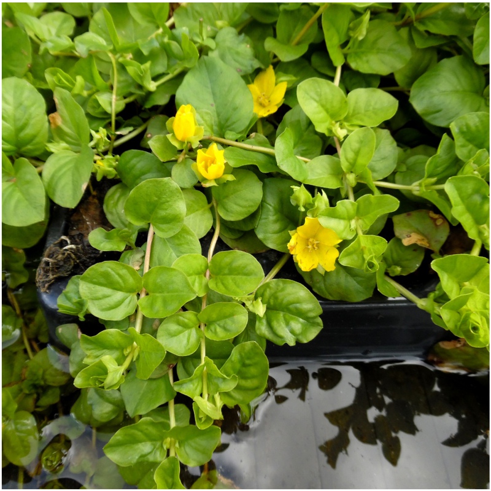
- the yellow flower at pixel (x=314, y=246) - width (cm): 2.2
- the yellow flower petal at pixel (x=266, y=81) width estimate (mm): 9
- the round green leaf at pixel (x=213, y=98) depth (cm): 25.8
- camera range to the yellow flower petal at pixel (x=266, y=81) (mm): 275
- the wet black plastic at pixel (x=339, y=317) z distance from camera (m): 0.272
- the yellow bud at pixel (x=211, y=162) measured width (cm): 1.4
